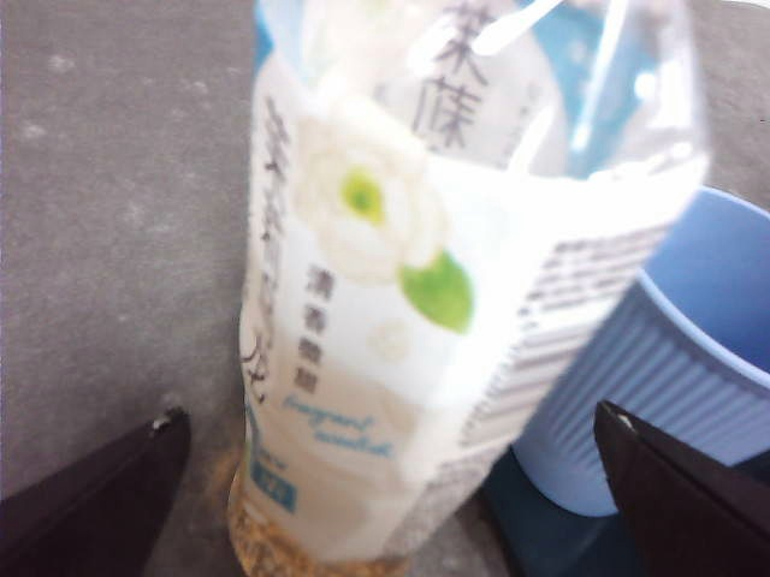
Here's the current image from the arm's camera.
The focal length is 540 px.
Question: Is the bottle at (x=397, y=301) at a distance of less than 10 centimetres from the tips of the gripper fingers? Answer yes or no.
Answer: Yes.

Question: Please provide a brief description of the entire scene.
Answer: A bottle with a printed floral label bearing Chinese characters occupies the centre of the view, between two dark gripper fingers at the lower edges. To its right is a light blue ribbed container, with a dark flat object beneath it. The background is a plain grey surface.

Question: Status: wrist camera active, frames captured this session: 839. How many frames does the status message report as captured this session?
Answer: 839 frames

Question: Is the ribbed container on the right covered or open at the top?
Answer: Open at the top

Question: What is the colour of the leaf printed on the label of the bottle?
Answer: Green

